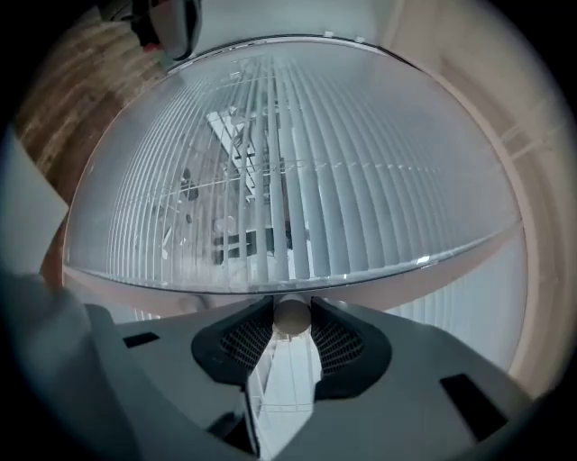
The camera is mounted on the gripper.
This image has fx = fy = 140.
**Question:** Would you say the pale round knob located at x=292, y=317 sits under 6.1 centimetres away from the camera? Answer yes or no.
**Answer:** no

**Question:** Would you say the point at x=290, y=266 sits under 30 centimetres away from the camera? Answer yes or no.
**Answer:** yes

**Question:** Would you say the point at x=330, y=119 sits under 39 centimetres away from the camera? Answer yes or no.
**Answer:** yes

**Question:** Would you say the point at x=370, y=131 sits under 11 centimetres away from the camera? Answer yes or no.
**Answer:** no

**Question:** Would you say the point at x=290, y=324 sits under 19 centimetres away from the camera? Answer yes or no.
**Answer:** yes

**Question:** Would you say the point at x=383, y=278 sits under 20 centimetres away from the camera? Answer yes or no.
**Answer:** yes

